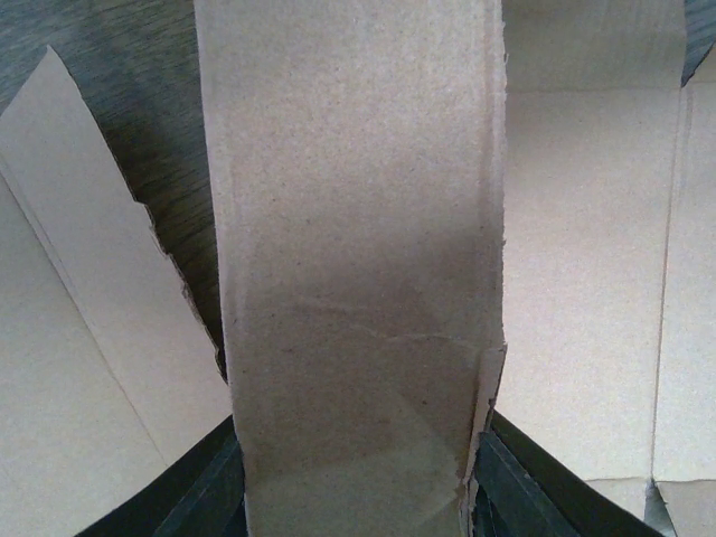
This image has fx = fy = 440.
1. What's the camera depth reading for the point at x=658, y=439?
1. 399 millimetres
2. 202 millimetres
2.
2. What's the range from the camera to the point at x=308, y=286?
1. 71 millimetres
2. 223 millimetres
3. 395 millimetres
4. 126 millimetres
1.
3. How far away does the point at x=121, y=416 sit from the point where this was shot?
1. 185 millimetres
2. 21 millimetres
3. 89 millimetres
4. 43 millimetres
1.
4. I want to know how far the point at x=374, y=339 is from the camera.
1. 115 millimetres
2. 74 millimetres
2.
